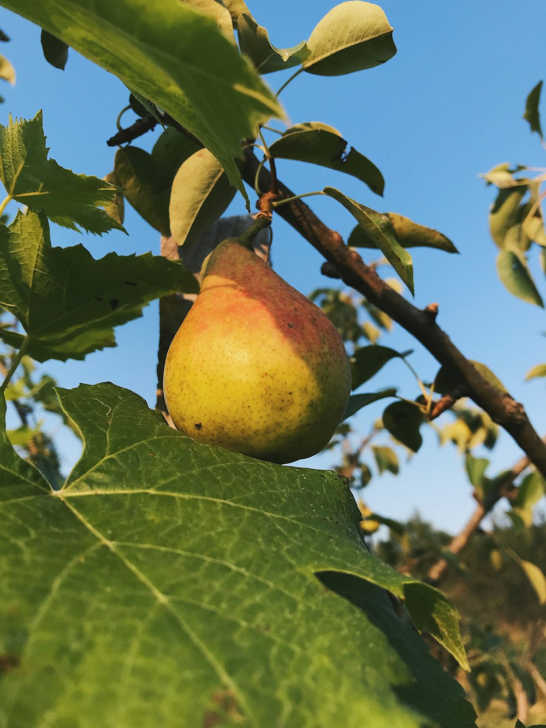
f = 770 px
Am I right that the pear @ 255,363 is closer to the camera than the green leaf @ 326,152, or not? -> Yep
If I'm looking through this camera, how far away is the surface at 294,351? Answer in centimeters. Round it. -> It's 27 centimeters away.
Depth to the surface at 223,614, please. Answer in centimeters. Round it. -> Roughly 19 centimeters from the viewpoint.
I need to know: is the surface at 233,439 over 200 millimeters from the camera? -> Yep
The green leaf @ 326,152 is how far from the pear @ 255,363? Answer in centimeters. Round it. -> Roughly 14 centimeters in a straight line.
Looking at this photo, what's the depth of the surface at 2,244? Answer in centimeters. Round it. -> Roughly 30 centimeters from the viewpoint.
